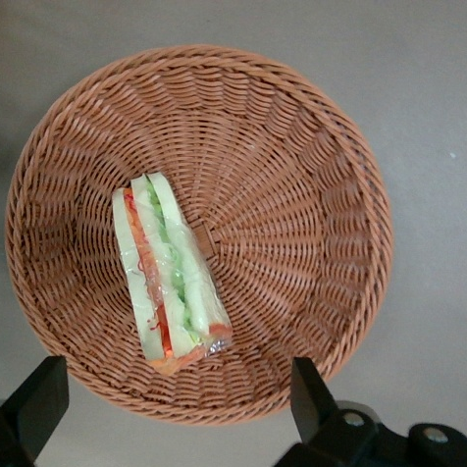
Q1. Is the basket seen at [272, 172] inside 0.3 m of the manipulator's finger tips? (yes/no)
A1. Yes.

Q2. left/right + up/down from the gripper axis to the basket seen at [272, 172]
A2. Right: 0.063 m, then up: 0.082 m.

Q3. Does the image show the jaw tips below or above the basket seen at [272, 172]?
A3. Below.

